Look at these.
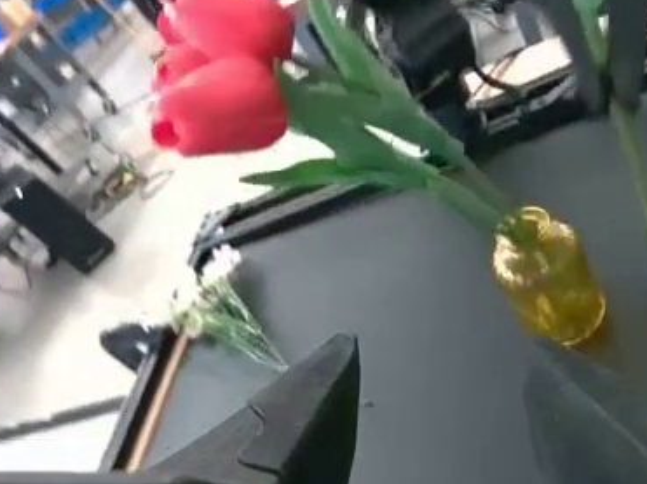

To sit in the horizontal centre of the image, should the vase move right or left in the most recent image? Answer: left
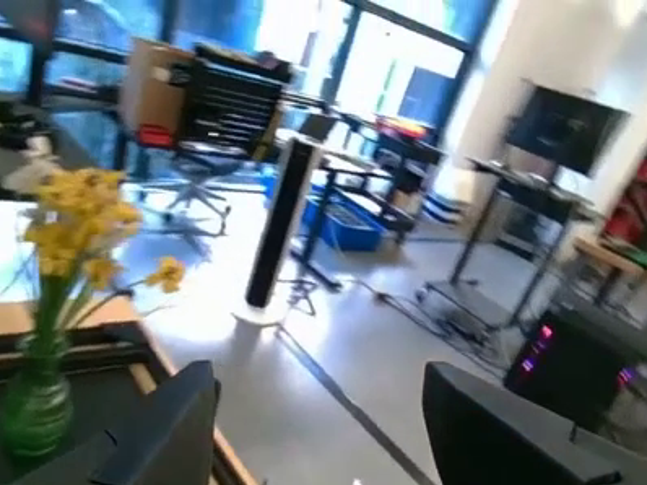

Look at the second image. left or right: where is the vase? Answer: left
